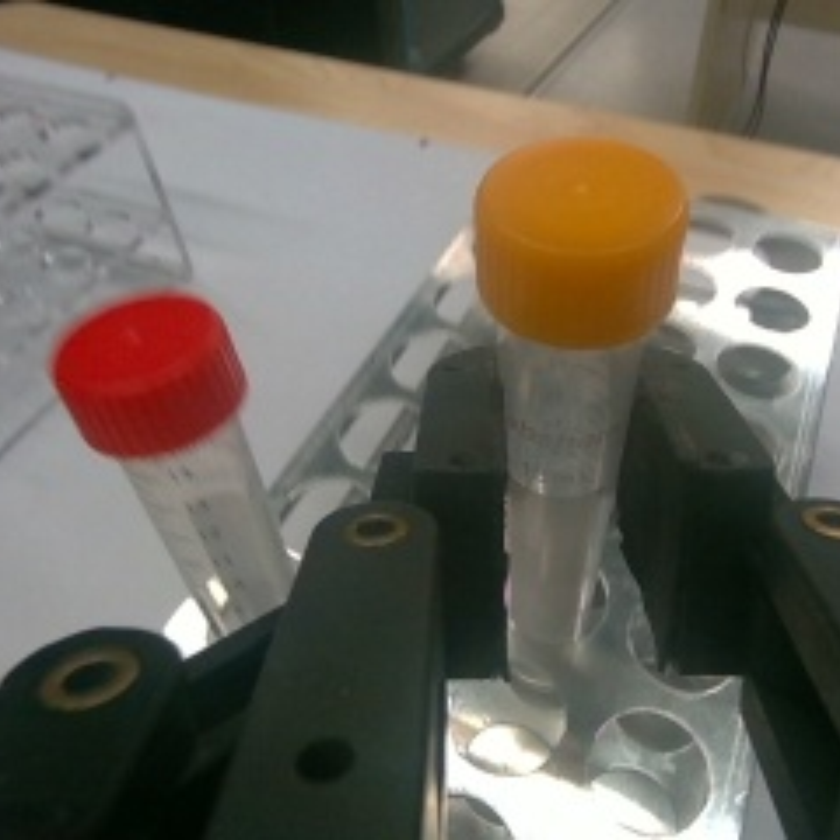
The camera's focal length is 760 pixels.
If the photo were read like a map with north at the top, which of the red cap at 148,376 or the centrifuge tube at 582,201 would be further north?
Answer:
The centrifuge tube
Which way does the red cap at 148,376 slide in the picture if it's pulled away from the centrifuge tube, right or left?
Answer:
Left
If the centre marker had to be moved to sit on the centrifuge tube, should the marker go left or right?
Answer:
Right
